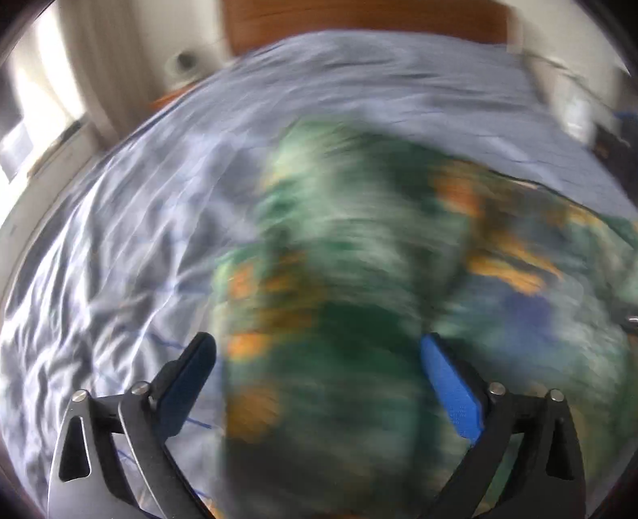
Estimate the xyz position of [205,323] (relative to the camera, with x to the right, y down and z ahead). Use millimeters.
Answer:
(-87, 49, 173)

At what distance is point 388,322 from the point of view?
0.425 ft

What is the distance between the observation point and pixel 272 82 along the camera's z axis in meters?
0.541

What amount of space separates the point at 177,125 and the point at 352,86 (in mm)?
406

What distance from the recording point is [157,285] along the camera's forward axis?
198mm

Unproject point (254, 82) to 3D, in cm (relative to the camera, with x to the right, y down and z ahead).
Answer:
(-17.9, -50.3, 56.1)

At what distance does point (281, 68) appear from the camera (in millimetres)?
659

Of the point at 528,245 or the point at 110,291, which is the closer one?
the point at 528,245

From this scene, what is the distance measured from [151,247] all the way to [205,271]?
0.299 ft

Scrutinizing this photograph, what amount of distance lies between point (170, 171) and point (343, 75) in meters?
0.538

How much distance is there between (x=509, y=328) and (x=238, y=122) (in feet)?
1.544

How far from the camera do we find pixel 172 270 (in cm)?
20.6

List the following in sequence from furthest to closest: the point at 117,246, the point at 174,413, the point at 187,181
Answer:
the point at 187,181, the point at 117,246, the point at 174,413

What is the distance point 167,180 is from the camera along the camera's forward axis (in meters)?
0.302

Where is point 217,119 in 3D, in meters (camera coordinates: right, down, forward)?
(-0.199, -0.277, 0.409)

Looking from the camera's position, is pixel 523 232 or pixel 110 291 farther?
pixel 110 291

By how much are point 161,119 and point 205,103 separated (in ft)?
0.396

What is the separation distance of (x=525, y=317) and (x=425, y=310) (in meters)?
0.088

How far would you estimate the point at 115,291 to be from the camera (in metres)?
0.198

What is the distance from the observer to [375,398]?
0.345 feet

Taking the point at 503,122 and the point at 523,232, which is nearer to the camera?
the point at 523,232

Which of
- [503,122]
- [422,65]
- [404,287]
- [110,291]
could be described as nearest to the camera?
[404,287]

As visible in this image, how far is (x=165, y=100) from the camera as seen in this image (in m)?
1.166
